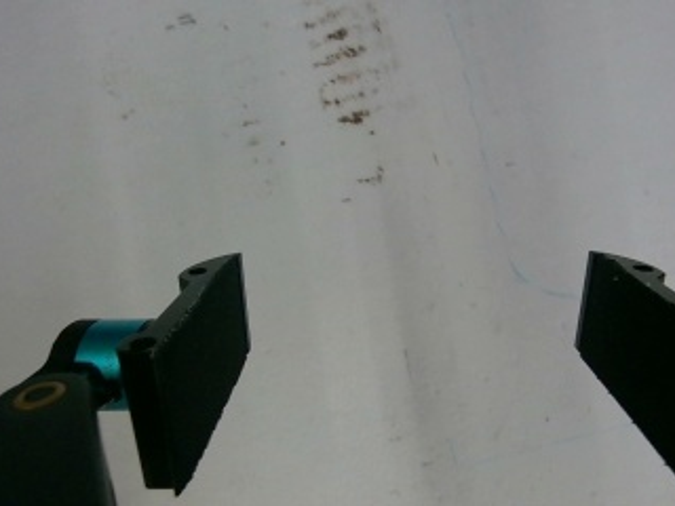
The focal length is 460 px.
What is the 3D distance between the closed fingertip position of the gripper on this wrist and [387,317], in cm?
12.8

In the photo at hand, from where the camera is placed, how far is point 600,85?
234 millimetres

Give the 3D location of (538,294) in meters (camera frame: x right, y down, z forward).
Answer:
(0.105, 0.021, 0.233)

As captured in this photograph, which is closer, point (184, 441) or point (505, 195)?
point (184, 441)

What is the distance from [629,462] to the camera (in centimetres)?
22.8

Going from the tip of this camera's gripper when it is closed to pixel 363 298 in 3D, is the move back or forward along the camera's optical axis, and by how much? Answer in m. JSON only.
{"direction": "forward", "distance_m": 0.125}

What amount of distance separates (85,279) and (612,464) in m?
0.290

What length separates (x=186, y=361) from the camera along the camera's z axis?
0.074m

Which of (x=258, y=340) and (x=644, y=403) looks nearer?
(x=644, y=403)

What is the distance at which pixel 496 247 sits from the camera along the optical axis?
0.769 feet

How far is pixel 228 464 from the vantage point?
23.8 centimetres

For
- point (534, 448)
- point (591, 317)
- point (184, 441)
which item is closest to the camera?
point (184, 441)

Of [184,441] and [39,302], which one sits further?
[39,302]

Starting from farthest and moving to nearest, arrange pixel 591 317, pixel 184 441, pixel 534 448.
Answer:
1. pixel 534 448
2. pixel 591 317
3. pixel 184 441

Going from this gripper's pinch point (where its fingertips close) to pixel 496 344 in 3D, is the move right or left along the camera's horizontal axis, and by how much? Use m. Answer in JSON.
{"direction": "right", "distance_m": 0.067}

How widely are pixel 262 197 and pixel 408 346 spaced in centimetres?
10.8

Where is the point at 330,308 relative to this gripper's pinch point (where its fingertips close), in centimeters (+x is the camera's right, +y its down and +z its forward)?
(-1.9, 2.2, 12.6)

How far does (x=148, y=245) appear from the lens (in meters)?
0.243

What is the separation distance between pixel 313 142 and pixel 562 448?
8.07 inches

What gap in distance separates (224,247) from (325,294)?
0.189 feet

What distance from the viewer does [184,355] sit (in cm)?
7.3

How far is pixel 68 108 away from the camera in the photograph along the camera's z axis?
0.247 meters

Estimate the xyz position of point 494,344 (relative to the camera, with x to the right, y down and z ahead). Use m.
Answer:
(0.082, 0.048, 0.233)

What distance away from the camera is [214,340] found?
0.086 meters

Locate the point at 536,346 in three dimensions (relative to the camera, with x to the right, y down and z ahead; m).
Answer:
(0.104, 0.049, 0.232)

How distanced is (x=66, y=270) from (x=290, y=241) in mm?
117

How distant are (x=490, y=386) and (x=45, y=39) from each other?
0.296 m
